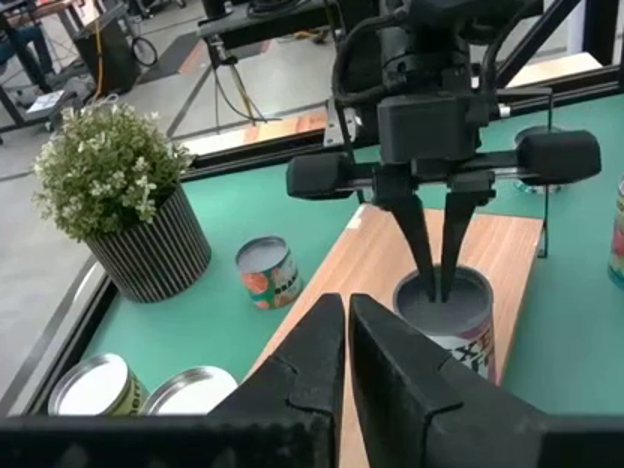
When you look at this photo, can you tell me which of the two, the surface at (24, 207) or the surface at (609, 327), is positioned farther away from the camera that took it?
the surface at (24, 207)
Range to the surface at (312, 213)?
66.5 cm
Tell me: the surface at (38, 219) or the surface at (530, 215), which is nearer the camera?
the surface at (530, 215)
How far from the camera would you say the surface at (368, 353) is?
8.3 cm
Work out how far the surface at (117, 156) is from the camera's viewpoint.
50.8 cm
